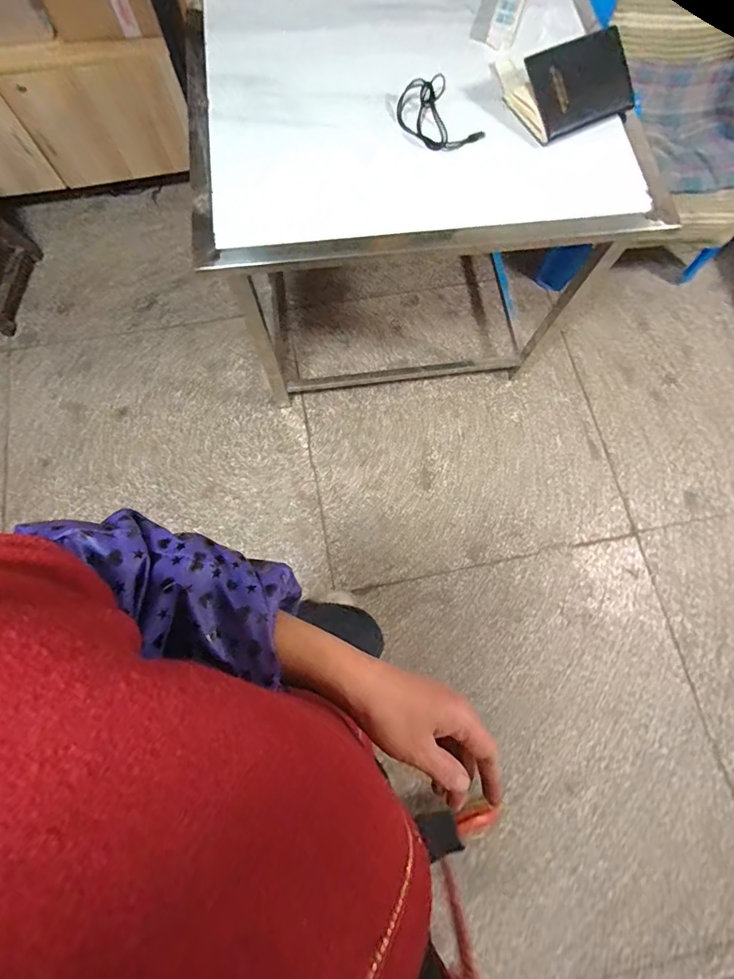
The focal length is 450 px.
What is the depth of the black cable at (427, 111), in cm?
83.1
